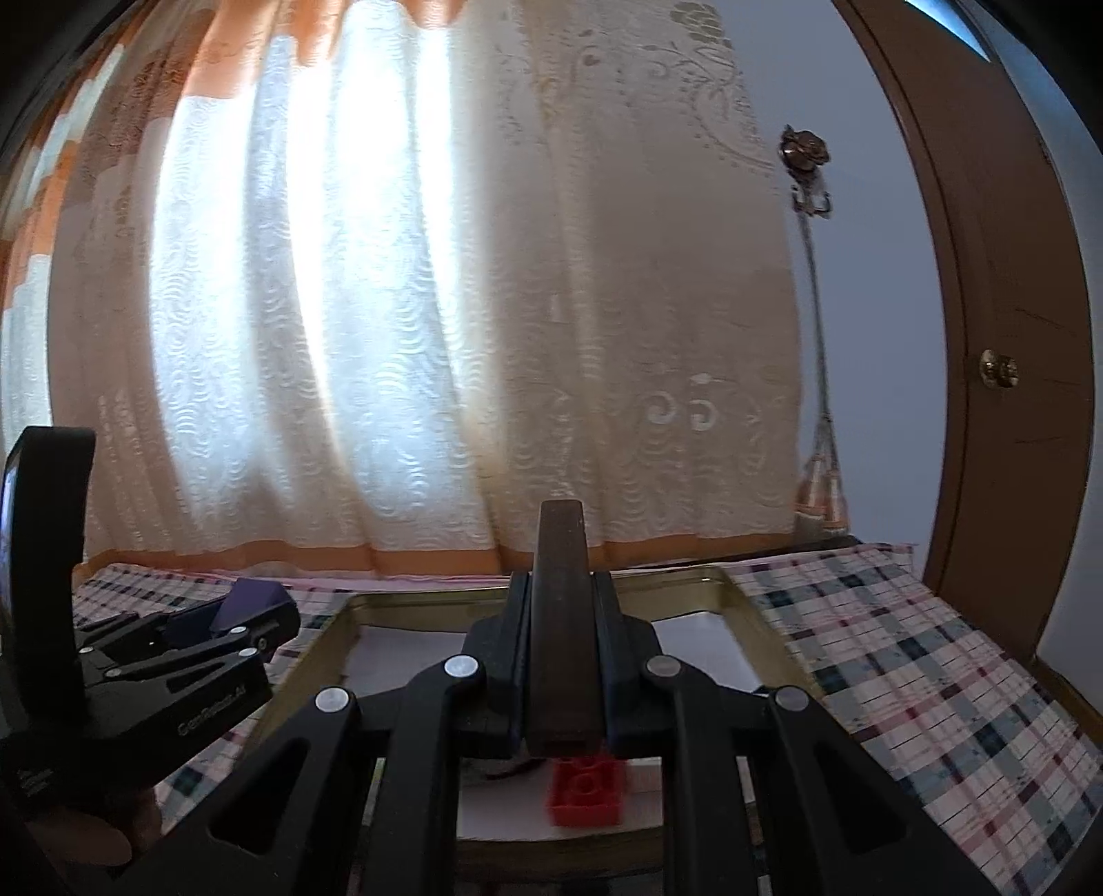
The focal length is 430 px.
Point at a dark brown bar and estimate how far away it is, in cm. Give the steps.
Location: (559, 621)
Endpoints: (530, 629), (595, 629)
Apparent size = 595 - 530 = 65 px
Actual size ≈ 1.5 cm
Depth = focal length · actual size / apparent size = 430 · 1.5 / 65 = 9.9 cm
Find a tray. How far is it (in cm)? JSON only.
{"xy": [752, 614], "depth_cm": 24.1}
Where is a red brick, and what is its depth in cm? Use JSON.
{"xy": [587, 790], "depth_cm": 15.2}
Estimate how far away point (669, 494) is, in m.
0.389
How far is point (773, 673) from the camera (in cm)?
20.7
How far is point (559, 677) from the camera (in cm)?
7.9
